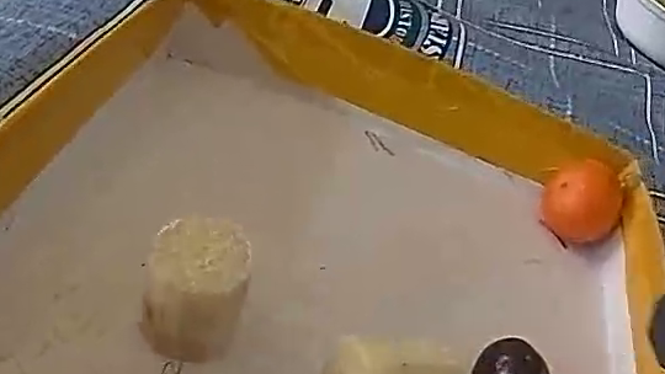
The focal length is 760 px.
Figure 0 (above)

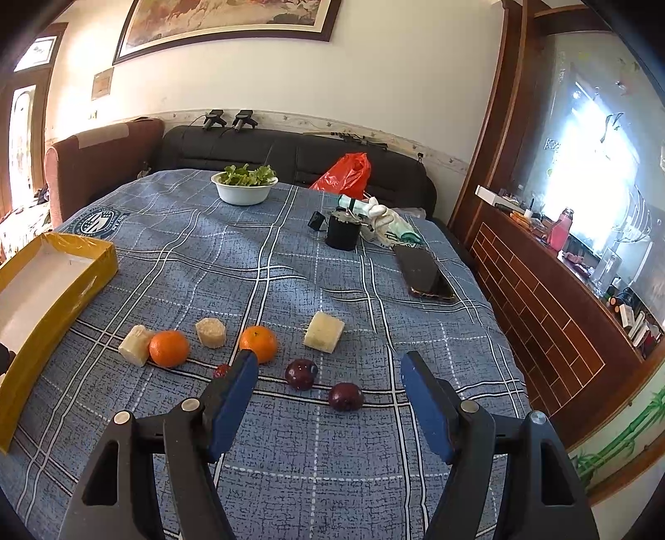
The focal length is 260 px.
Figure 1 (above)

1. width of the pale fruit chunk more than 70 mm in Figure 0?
no
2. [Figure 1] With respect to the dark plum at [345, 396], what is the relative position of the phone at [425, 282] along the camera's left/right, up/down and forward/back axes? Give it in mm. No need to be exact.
139 right, 97 up, 183 forward
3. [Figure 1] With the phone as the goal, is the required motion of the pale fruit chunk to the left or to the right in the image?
right
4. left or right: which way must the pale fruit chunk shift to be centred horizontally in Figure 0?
right
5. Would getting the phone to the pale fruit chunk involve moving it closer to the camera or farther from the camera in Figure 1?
closer
